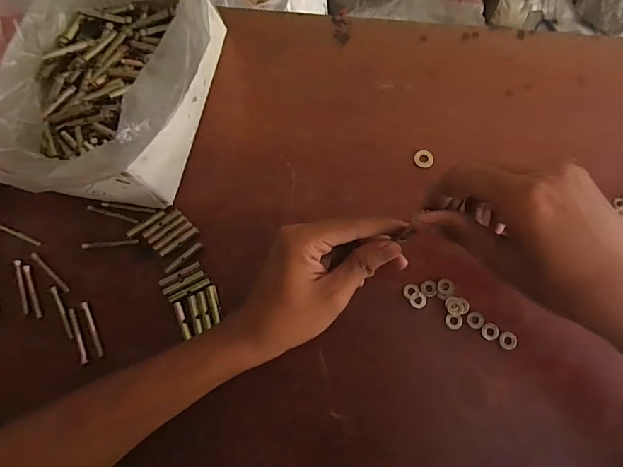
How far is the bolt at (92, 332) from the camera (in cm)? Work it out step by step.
Opposite edges: (83, 301), (101, 357)
Real size ≈ 4.7 cm
Size in pixels = √((101 − 83)² + (357 − 301)²) = 59 px
Focal length ≈ 390 px
Depth = focal length × real size / size in pixels = 390 × 4.7 / 59 = 31.1 cm
